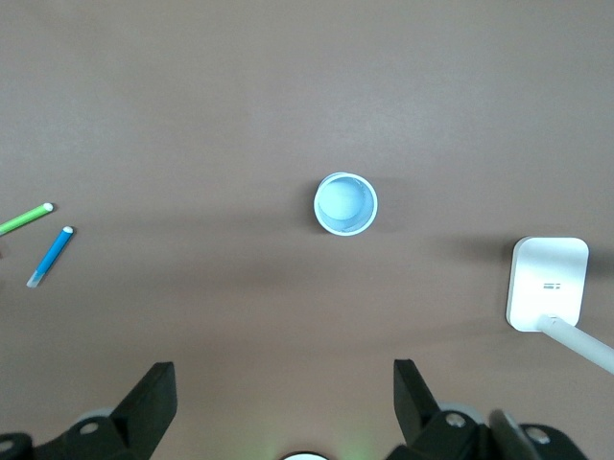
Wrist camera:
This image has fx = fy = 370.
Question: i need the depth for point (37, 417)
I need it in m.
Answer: The camera is 0.71 metres from point (37, 417).

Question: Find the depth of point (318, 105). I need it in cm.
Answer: Maybe 60 centimetres.

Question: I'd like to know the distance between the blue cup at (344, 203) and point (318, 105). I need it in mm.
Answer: Best guess: 165 millimetres.

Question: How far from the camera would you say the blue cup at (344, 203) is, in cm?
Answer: It's about 62 centimetres away.

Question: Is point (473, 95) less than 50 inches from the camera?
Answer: Yes.

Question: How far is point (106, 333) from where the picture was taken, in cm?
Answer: Its depth is about 68 centimetres.

